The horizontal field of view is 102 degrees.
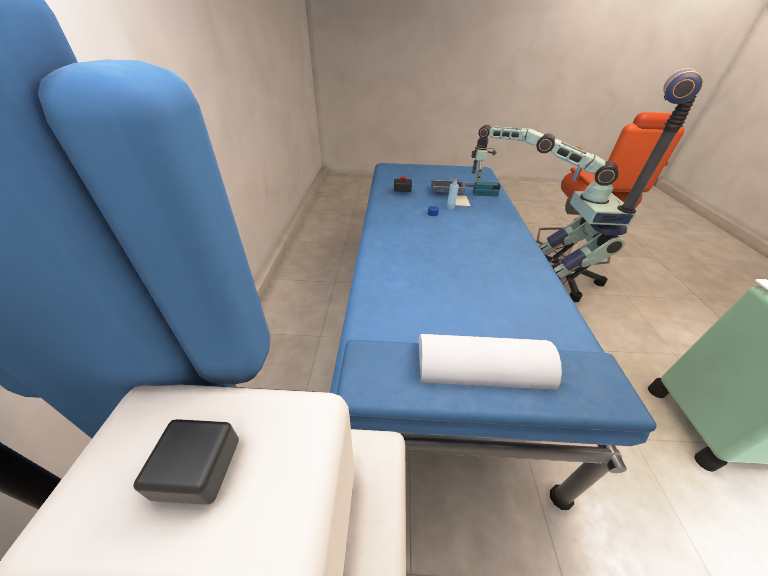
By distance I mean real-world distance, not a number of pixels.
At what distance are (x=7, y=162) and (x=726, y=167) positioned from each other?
5.501 meters

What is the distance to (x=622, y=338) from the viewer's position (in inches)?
87.58

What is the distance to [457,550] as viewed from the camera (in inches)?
51.22

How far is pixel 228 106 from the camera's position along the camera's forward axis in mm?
1969

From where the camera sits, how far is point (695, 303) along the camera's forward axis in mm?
2533

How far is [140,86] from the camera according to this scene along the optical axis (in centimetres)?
34.5

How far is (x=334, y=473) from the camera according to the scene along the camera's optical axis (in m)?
0.507

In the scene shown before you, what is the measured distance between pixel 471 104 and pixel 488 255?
122.98 inches

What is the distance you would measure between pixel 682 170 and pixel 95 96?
5.805 meters

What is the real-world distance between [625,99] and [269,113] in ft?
13.634

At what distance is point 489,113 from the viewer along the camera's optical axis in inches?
156.91

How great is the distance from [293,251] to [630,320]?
283.8cm

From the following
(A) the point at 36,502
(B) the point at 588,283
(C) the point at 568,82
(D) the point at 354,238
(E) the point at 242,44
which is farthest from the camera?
(C) the point at 568,82

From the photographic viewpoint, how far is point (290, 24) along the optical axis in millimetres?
2983

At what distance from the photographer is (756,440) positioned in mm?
1368

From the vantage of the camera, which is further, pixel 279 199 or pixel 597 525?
pixel 279 199

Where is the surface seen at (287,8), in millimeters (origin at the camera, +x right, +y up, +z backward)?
(-885, 2565, -2887)

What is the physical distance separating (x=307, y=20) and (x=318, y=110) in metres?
0.884

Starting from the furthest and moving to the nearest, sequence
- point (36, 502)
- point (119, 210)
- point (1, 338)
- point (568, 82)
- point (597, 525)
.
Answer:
point (568, 82), point (597, 525), point (36, 502), point (1, 338), point (119, 210)

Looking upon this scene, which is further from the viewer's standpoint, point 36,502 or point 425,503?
point 425,503

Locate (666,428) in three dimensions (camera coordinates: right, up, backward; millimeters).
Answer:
(1548, -770, -1724)

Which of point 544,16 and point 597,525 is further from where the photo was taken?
point 544,16

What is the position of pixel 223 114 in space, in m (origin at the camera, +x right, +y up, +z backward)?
(-0.978, 1.057, -1.917)
